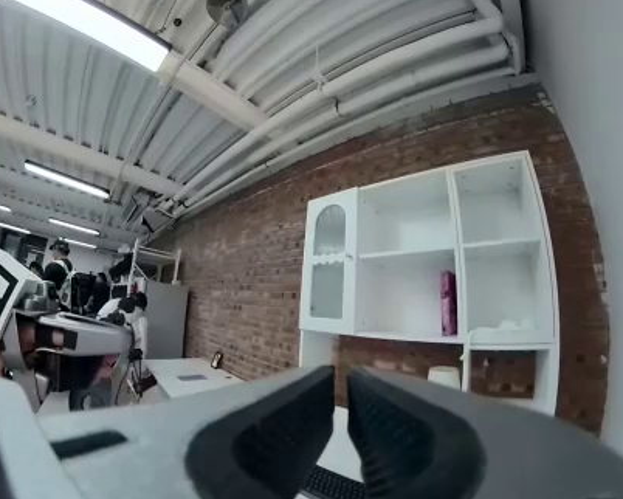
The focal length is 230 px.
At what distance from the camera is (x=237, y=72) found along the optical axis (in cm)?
144.9

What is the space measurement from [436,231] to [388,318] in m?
0.48

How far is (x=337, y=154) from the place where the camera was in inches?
64.32

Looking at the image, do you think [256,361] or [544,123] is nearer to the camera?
[544,123]

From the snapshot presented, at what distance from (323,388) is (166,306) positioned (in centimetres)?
278.4

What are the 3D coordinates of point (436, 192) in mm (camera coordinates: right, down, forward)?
(557, -262, 948)

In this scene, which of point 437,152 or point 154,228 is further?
point 154,228

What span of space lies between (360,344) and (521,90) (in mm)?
1739

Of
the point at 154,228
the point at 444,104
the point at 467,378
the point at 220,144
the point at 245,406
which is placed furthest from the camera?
the point at 154,228

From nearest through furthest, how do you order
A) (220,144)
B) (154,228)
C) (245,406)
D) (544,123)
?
1. (245,406)
2. (544,123)
3. (220,144)
4. (154,228)

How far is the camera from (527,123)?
32.60 inches

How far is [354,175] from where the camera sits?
58.30 inches

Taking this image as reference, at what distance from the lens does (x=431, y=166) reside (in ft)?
3.74

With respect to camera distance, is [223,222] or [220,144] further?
[223,222]

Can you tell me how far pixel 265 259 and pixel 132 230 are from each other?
3090 millimetres

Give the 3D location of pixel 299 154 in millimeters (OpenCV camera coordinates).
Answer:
(-104, -755, 1801)

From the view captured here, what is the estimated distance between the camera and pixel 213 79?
1.42 meters

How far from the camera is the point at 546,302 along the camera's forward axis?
505mm

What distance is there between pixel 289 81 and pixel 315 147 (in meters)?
0.52

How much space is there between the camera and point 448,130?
1.12 meters

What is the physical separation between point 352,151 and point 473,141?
793mm

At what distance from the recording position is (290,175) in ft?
6.29

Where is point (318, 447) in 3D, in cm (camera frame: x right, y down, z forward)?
(0.0, 8.9, 8.7)
